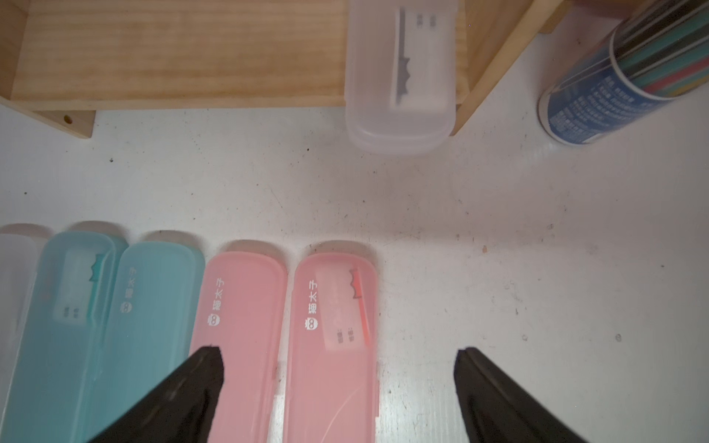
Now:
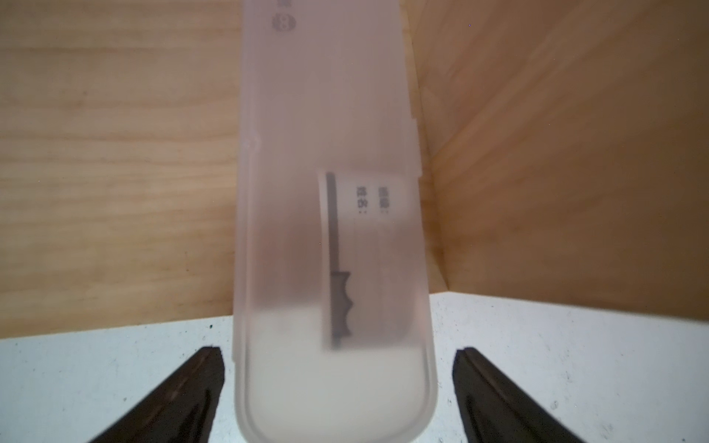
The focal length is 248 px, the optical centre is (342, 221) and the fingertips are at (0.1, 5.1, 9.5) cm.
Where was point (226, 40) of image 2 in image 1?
out of view
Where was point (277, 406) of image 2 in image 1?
[367, 121]
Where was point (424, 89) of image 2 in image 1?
out of view
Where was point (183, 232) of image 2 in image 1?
[313, 51]
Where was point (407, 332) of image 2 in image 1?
[440, 93]
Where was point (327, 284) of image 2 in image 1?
[396, 63]
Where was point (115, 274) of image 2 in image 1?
[278, 70]
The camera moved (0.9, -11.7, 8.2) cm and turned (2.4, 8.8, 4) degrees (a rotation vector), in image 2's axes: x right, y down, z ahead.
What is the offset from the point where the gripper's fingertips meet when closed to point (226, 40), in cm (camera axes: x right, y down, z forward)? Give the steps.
In image 1: out of view, so can't triangulate
Depth ≈ 12.8 cm
Right of the camera ≈ -6.0 cm
Down from the camera ≈ -8.7 cm
From the fingertips = (right, down, depth) - fingertips = (-6.0, -8.7, 12.8) - (0.1, 5.1, 9.5) = (-6.1, -13.8, 3.3) cm
Is that point where the fingertips would close? no
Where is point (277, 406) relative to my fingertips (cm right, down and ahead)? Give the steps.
In image 1: (367, 121)
Lens distortion: small, but non-square pixels can throw off triangulation
Depth ≈ 8.8 cm
Right of the camera ≈ -2.3 cm
Down from the camera ≈ 6.2 cm
From the fingertips = (right, down, depth) - fingertips = (-2.3, 6.2, 8.8) - (0.1, 5.1, 9.5) = (-2.4, 1.1, -0.7) cm
Is that point where the fingertips would close? maybe
